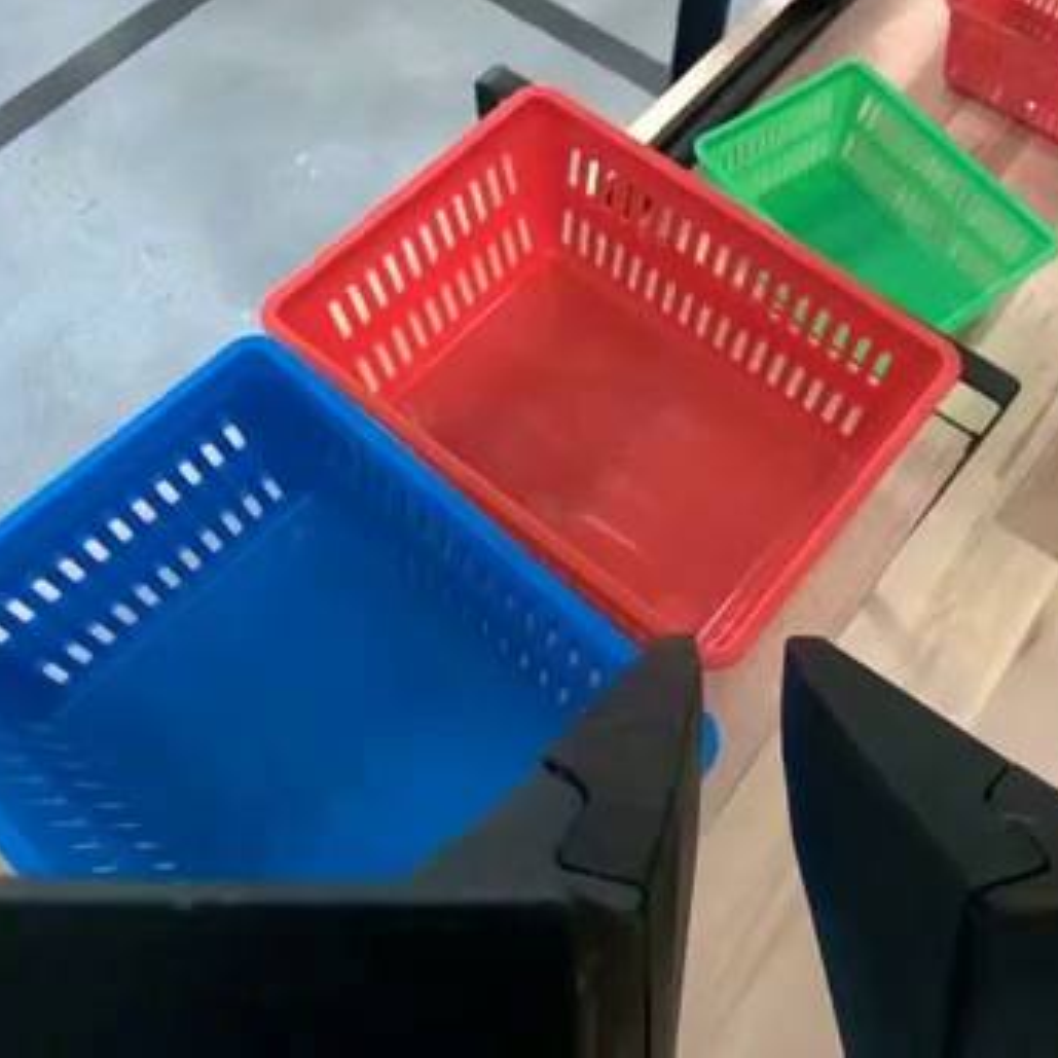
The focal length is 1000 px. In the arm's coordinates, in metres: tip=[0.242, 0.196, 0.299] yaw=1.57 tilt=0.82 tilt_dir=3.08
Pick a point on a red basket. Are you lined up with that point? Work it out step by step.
Red basket: pixel (612, 396)
Spot straight below the gripper: (651, 923)
Gap right in the image ≈ -0.019 m
Gap up in the image ≈ 0.141 m
Image right, in the arm's axes = (cos(yaw), sin(yaw)) = (cos(1.57), sin(1.57)) = (0.001, 1.000)
Image up, in the arm's axes = (-sin(yaw), cos(yaw)) = (-1.000, 0.001)
Move = gap right * image right + gap up * image up = -0.019 * (0.001, 1.000) + 0.141 * (-1.000, 0.001) = (-0.141, -0.019) m
Goal = tip + move = (0.242, 0.196) + (-0.141, -0.019) = (0.101, 0.177) m
Distance to move = sqrt((-0.141)^2 + (-0.019)^2) = 0.142 m
Lined up (within 0.02 m)? 0.142 >= 0.02, so no
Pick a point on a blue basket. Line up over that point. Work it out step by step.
Blue basket: pixel (245, 643)
Spot straight below the gripper: (651, 923)
Gap right in the image ≈ -0.116 m
Gap up in the image ≈ 0.057 m
Image right, in the arm's axes = (cos(yaw), sin(yaw)) = (cos(1.57), sin(1.57)) = (0.001, 1.000)
Image up, in the arm's axes = (-sin(yaw), cos(yaw)) = (-1.000, 0.001)
Move = gap right * image right + gap up * image up = -0.116 * (0.001, 1.000) + 0.057 * (-1.000, 0.001) = (-0.057, -0.116) m
Goal = tip + move = (0.242, 0.196) + (-0.057, -0.116) = (0.185, 0.080) m
Distance to move = sqrt((-0.057)^2 + (-0.116)^2) = 0.129 m
Already lined up (within 0.02 m)? 0.129 >= 0.02, so no
